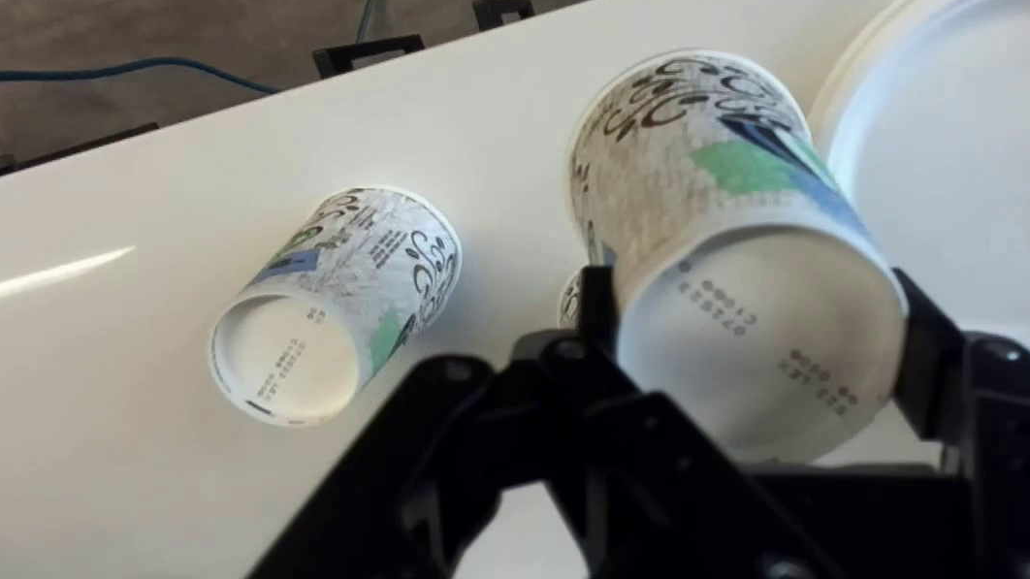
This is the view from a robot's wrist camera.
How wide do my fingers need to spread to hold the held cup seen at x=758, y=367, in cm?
It's about 5.6 centimeters across.
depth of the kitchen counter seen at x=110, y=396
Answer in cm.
41.8 centimeters, roughly.
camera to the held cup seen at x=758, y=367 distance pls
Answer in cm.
It's about 14.9 centimeters away.
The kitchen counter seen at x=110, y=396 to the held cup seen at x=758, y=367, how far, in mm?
Roughly 427 millimeters.
